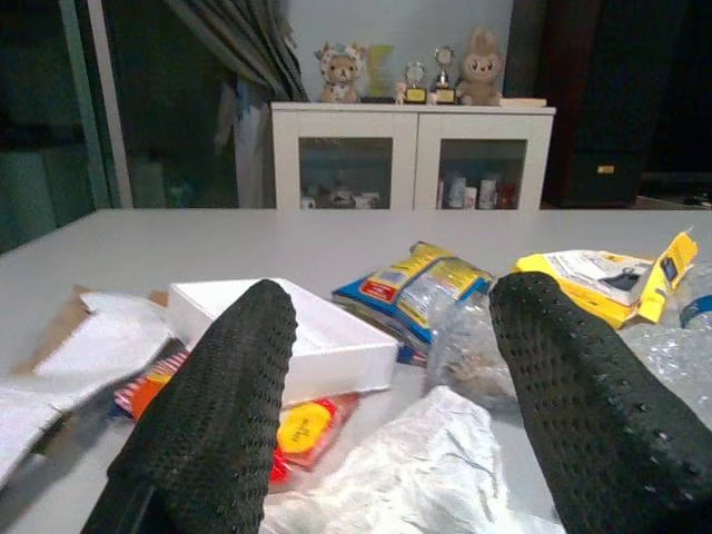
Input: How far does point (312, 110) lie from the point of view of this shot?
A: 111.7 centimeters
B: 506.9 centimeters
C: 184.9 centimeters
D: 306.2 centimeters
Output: A
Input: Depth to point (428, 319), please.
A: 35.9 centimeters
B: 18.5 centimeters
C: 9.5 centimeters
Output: A
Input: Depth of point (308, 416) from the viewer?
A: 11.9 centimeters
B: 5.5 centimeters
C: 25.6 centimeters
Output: C
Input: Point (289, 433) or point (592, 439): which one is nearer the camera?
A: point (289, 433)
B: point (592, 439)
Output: B
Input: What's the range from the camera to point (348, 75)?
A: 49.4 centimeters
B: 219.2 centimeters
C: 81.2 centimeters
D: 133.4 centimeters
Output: D
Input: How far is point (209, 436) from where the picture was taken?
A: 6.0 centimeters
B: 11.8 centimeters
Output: A
